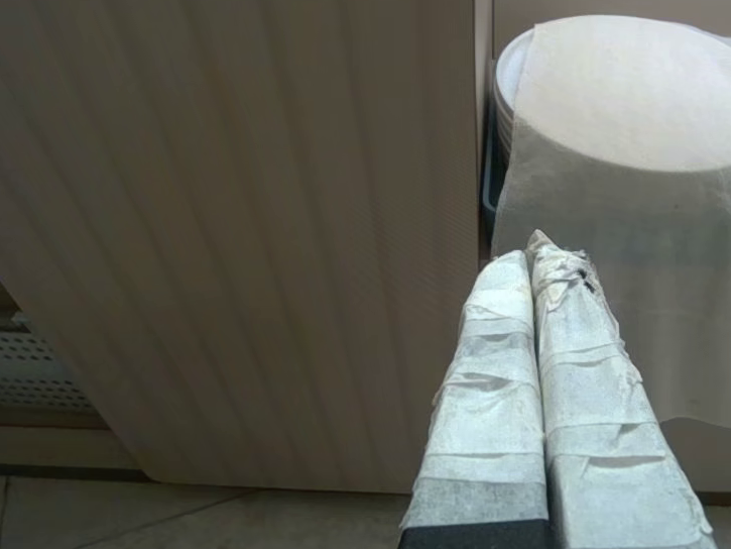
Measure how much further back the surface at 144,479 is relative to the surface at 41,4. (Unit: meters) Answer: 0.459
How much further from the lens than the white-draped plates located at 646,87 is the surface at 343,489 in meters? Answer: 0.244
How far is the surface at 343,489 from the white-draped plates located at 646,87 in meters? Answer: 0.540
How far is the surface at 148,259 from where the picture was taken in meters? Answer: 0.536
How far does the camera sit from the surface at 648,344 in meters? Answer: 0.506
Estimate the real-world distance between the surface at 144,479 and the surface at 648,344. (Unit: meters) Answer: 0.656
Give me the depth of the surface at 29,474. (Unit: meters) Answer: 0.891
Camera distance of the surface at 393,211 in meters? Answer: 0.456
